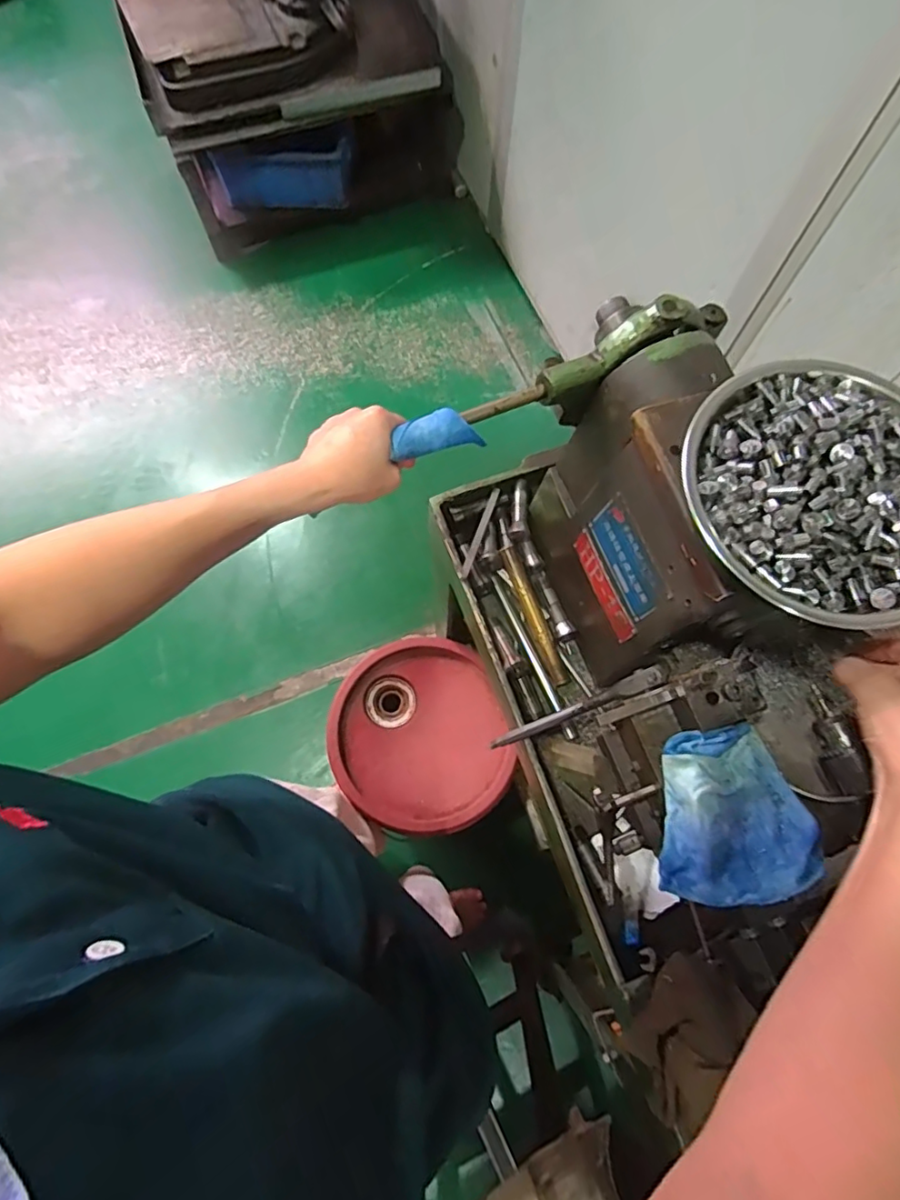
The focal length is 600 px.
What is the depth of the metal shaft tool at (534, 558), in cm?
67.1
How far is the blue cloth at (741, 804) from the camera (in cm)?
39.7
